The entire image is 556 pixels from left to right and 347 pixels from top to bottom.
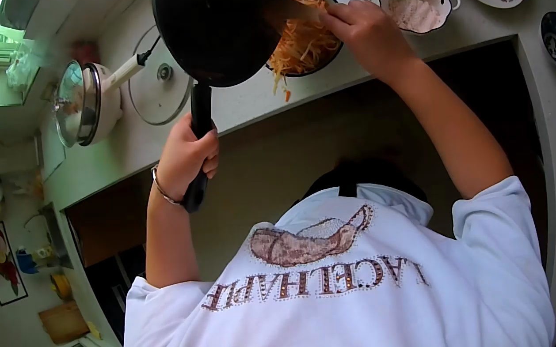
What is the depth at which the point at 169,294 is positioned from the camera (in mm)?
319

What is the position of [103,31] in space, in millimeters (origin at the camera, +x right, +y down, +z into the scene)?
(-699, -549, 811)

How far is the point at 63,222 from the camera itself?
1377 mm

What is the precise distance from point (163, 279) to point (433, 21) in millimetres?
600

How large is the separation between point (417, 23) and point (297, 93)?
27.8cm

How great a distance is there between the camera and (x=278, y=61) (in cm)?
47.2

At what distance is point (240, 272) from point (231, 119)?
0.392 metres

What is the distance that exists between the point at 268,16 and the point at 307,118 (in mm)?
957

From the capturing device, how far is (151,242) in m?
0.332

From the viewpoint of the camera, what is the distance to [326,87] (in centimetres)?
51.5

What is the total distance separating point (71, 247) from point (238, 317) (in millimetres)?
1809

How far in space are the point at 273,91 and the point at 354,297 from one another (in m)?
0.446

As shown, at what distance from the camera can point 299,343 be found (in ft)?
0.626

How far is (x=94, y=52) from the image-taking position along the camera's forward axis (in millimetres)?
849

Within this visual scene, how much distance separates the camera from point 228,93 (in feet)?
1.963

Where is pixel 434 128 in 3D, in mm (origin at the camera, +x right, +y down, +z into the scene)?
(177, -49, 269)

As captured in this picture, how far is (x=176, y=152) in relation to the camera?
297 millimetres

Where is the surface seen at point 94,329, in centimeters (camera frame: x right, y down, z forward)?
(-153.8, 132.1, 161.6)
